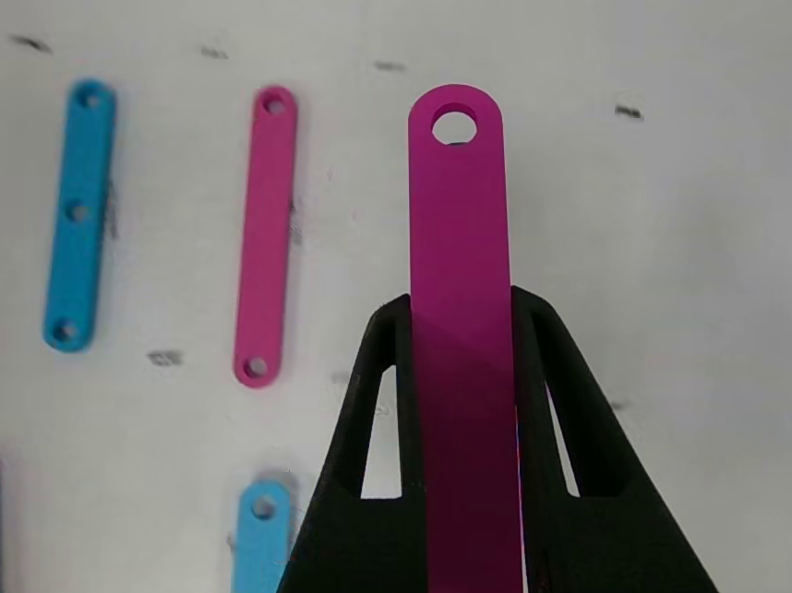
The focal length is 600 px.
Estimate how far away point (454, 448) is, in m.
0.123
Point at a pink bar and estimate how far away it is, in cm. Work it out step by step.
Pixel: (274, 104)
Edges: (255, 387), (276, 87)
Size in the image = √((276 - 255)² + (387 - 87)²) = 301 px
True size ≈ 12.8 cm
Depth = focal length · true size / size in the image = 600 · 12.8 / 301 = 25.5 cm
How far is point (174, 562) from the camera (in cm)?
23.6
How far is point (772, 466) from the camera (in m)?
0.239
